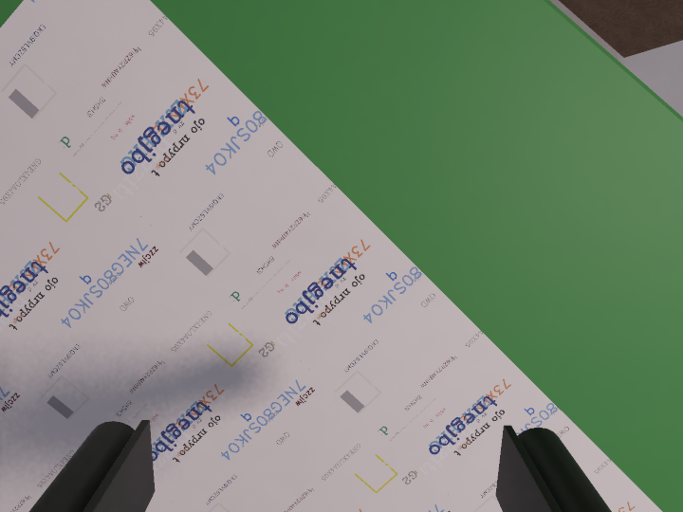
how far forward must the claw go to be level with the sheet of paper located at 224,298 Roughly 7.1 centimetres ahead of the tips.
Approach-axis distance from fingertips to point 287,186, please. 7.3 centimetres more.
Horizontal alignment with the sheet of paper requires moving which way, left or right? Looks like left.
is point 287,186 left of the jaws Yes
How far should I advance the hand so its fingertips are level with point 506,284? Around 7.3 centimetres forward.
